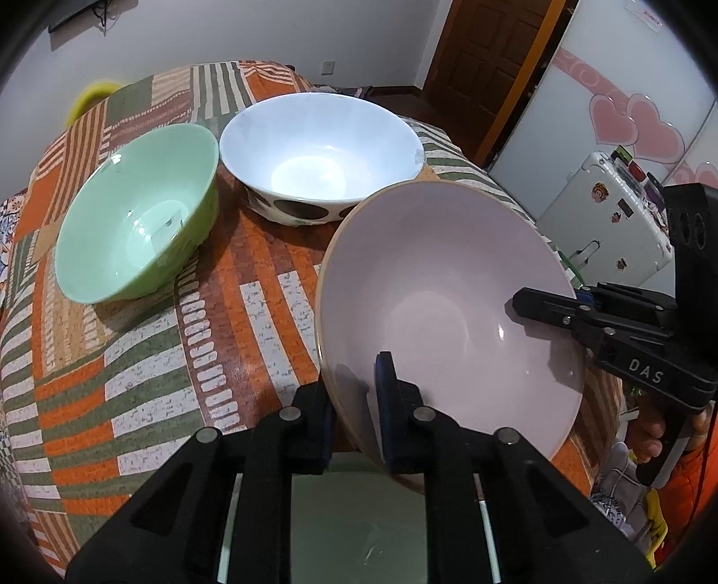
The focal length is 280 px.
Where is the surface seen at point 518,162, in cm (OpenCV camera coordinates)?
(70.0, -56.5, 98.5)

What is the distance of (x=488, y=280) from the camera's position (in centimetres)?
16.5

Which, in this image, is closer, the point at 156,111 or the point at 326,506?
the point at 326,506

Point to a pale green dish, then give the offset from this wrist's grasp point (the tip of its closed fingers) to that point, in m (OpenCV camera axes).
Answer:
(359, 516), offset (0.000, 0.082, -0.024)

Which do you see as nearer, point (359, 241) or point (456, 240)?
point (359, 241)

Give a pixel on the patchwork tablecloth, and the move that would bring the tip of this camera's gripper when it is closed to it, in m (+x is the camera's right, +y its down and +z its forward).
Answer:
[179,359], offset (-0.099, 0.003, -0.007)

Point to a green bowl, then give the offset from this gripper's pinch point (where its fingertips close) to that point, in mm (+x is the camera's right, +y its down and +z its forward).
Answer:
(134, 215), offset (-183, -95, 31)

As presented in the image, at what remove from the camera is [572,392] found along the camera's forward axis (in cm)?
11.3

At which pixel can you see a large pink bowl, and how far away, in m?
(449,305), 0.167 m

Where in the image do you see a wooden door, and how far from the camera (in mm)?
(485, 67), 1208 mm

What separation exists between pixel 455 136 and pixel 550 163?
0.885 meters

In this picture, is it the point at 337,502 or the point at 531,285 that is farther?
the point at 531,285

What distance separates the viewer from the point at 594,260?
57.3cm

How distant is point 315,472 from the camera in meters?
0.066

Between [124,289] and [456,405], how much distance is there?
18.8 centimetres

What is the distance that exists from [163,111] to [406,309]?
1.708 ft

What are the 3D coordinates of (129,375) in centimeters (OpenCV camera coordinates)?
(-13.7, 5.1, 11.5)

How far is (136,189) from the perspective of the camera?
15.7 centimetres

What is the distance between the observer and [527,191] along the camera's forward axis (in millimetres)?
1020

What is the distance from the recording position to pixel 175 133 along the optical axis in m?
0.146

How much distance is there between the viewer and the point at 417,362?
0.486ft

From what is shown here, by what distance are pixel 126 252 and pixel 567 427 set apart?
1.014ft

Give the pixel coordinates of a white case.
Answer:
[619,224]
